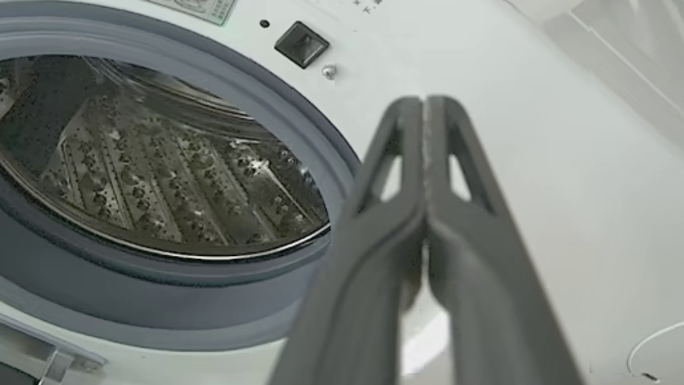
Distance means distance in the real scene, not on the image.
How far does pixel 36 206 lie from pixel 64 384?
15.7 cm

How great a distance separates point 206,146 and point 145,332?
35.3 centimetres

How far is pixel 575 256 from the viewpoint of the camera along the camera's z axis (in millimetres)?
428

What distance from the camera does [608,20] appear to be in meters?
0.404

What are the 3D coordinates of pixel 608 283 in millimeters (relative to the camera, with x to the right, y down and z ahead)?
(184, 63, 447)

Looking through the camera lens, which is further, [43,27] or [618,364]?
[618,364]

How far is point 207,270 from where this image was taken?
656 millimetres

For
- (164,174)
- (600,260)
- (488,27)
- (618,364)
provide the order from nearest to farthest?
(488,27)
(600,260)
(618,364)
(164,174)

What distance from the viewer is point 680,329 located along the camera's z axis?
481mm

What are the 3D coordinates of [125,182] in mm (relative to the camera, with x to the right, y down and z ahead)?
(-256, -16, 815)

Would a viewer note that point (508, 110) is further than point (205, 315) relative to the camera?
No

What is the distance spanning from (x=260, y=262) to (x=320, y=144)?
0.260m

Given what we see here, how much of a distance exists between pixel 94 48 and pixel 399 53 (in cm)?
17.1

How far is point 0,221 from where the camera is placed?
57.1 centimetres

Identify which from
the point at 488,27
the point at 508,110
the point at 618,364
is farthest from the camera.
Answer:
the point at 618,364

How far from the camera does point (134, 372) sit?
0.649m

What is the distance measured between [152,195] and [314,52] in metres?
0.517

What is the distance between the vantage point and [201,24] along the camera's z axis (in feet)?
1.143

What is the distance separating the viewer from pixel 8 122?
60.5 centimetres

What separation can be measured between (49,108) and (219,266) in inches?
9.67

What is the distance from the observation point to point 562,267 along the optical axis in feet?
1.435

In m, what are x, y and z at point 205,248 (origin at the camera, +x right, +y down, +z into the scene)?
(-0.136, 0.053, 0.695)
